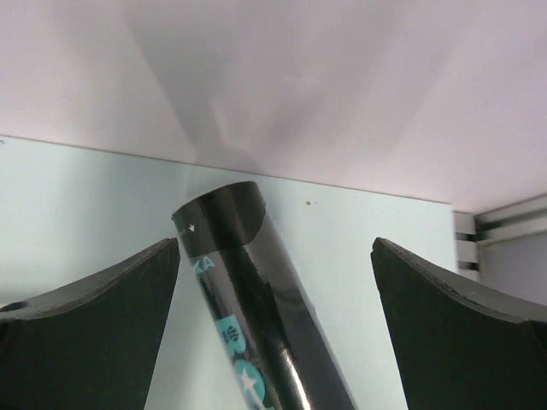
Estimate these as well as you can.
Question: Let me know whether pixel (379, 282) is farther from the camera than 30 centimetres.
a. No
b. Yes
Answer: a

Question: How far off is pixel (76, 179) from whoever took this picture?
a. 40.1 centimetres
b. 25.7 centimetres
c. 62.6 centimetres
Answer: b

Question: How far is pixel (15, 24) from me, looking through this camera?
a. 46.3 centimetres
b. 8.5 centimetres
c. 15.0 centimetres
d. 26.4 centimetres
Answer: c

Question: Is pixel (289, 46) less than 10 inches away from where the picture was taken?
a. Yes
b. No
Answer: a

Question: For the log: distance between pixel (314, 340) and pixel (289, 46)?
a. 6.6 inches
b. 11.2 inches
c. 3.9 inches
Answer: a

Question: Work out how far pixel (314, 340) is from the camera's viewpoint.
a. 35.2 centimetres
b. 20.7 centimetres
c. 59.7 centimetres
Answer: b

